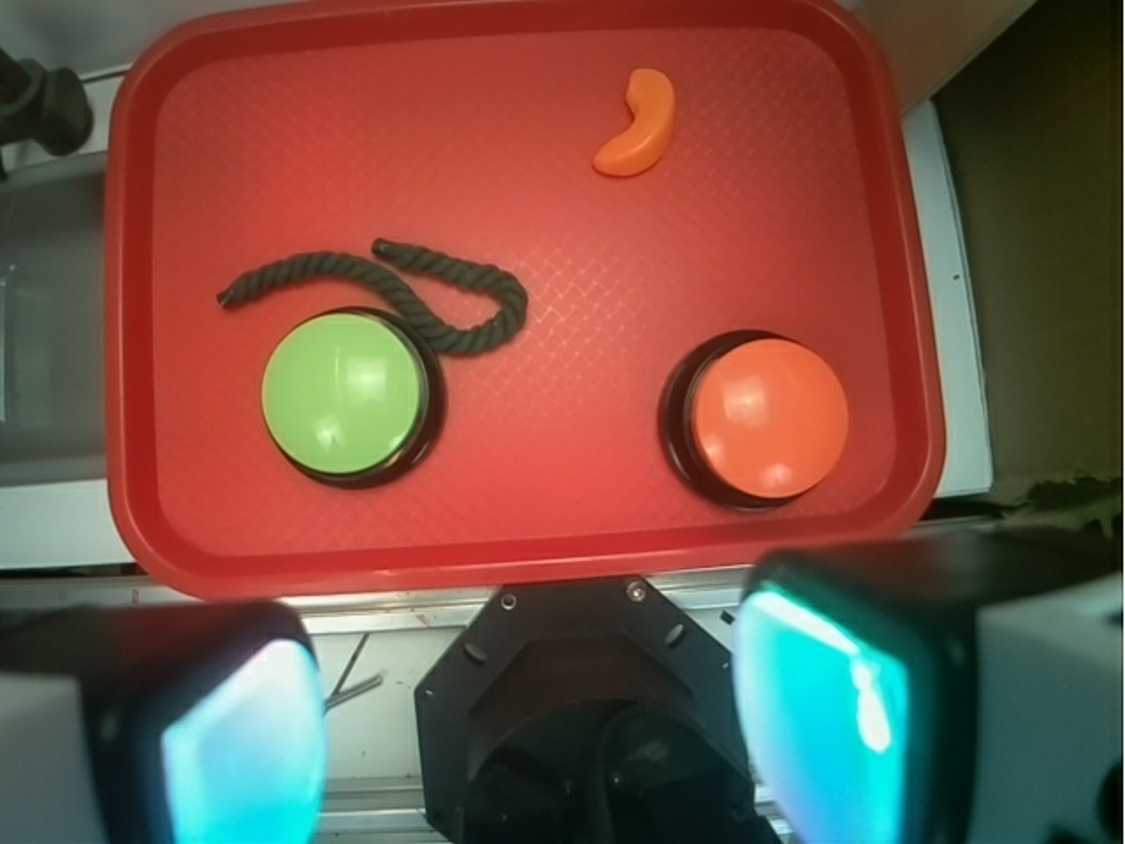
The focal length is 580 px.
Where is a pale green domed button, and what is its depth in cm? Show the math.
Pixel: (347, 396)
Edge pixels: (262, 392), (426, 392)
Span in pixels = 426 - 262 = 164 px
True span ≈ 7.3 cm
Depth = focal length * true span / span in pixels = 580 * 7.3 / 164 = 25.8 cm
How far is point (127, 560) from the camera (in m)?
0.28
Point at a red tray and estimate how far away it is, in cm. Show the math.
Pixel: (528, 509)
Edge pixels: (108, 309), (922, 262)
Span in pixels = sqrt((922 - 108)^2 + (309 - 262)^2) = 815 px
True span ≈ 40.7 cm
Depth = focal length * true span / span in pixels = 580 * 40.7 / 815 = 29.0 cm
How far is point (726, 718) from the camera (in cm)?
25.2
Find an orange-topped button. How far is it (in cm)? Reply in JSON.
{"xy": [763, 419], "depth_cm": 25.4}
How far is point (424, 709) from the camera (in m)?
0.26
